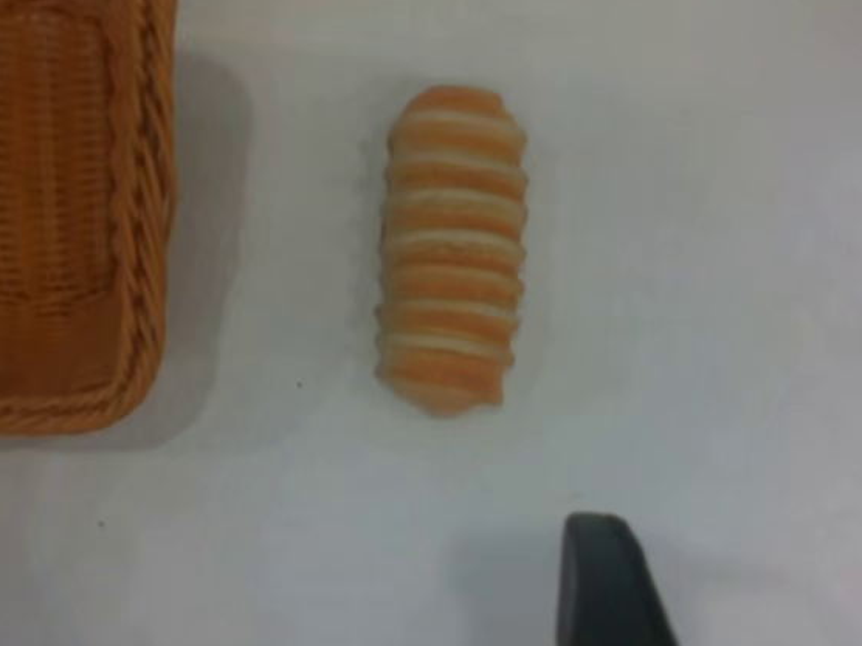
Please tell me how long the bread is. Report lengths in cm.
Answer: about 14.4 centimeters
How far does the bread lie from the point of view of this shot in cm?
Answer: about 39.6 centimeters
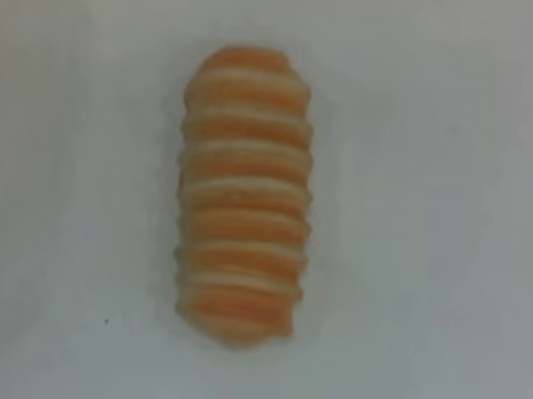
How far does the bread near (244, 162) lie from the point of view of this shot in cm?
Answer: about 40.3 centimeters
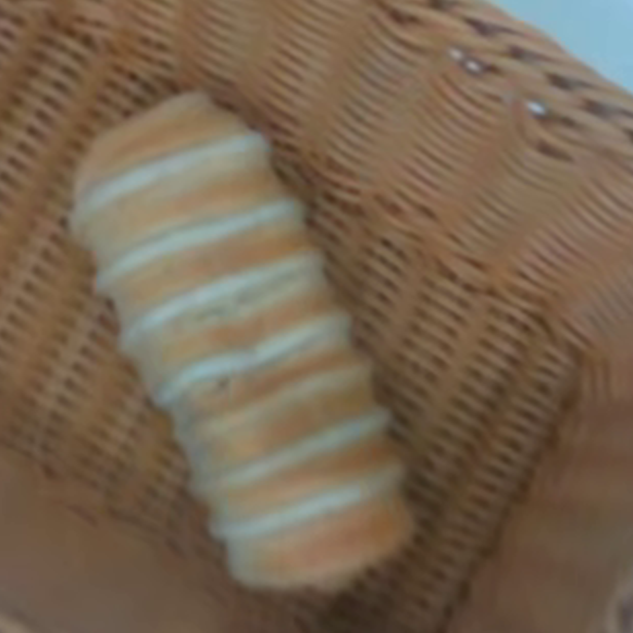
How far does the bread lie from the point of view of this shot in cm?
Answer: about 34.5 centimeters
